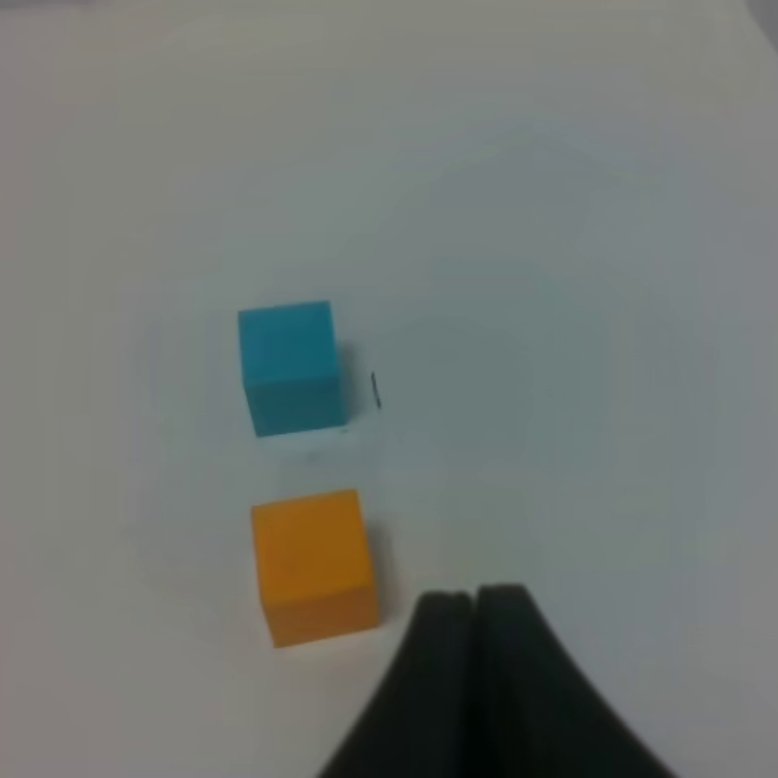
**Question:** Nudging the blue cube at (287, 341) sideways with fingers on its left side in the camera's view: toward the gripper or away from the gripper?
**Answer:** toward the gripper

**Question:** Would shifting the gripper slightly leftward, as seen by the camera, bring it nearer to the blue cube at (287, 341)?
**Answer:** yes

